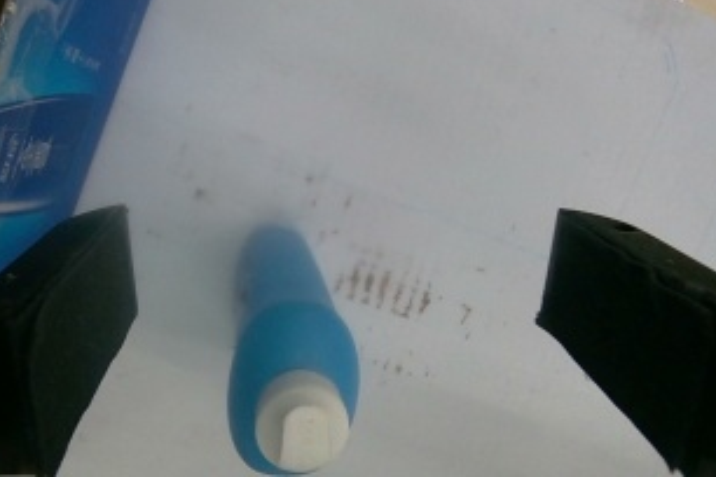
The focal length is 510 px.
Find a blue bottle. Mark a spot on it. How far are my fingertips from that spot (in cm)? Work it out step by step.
Where the fingertips would meet: at (331, 230), depth: about 11.4 cm
Blue bottle: at (295, 347), depth: about 19.1 cm
Ahead = object depth - fingertip depth = 19.1 - 11.4 = 7.7 cm
Right of the fingertips: about -0.7 cm
Down from the fingertips: about 4.9 cm
Straight-line distance = sqrt(ahead^2 + right^2 + down^2) = sqrt(7.7^2 + (-0.7)^2 + 4.9^2) = 9.2 cm
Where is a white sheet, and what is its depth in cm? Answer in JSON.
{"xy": [494, 115], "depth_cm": 36.2}
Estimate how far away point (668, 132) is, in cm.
37.5
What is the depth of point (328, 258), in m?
0.365
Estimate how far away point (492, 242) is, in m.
0.375
